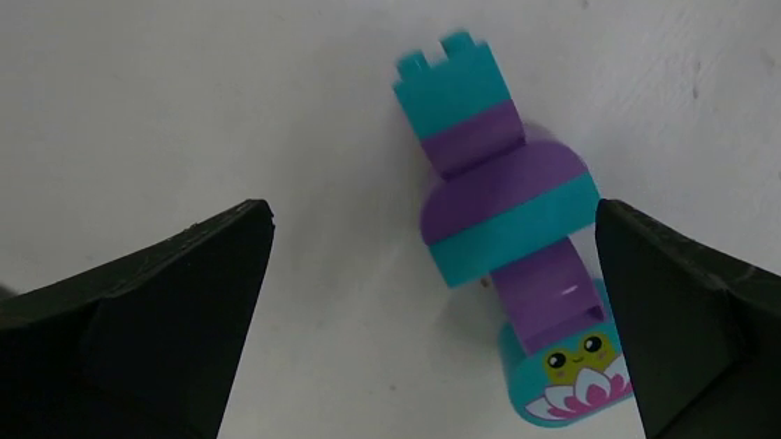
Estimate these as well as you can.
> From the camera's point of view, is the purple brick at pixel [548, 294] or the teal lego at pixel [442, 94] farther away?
the purple brick
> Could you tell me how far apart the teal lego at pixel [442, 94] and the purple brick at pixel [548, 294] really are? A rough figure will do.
roughly 3 inches
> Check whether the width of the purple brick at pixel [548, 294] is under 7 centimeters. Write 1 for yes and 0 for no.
1
